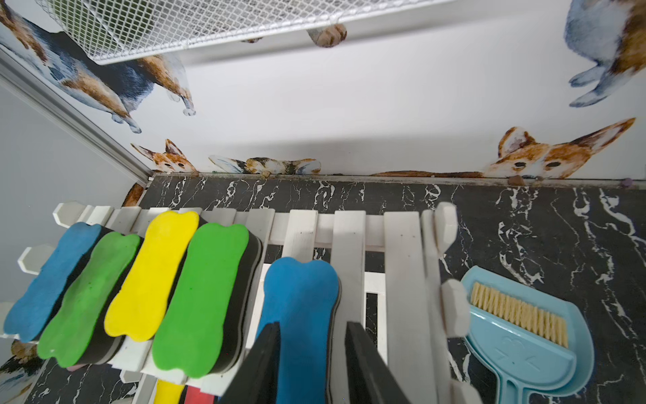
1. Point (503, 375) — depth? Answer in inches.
roughly 10.9 in
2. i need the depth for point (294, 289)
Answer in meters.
roughly 0.108 m
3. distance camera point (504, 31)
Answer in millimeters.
roughly 263 mm
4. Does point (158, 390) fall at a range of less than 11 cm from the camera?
no
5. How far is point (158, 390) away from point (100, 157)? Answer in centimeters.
roughly 61.9 cm
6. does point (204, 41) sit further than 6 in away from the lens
yes
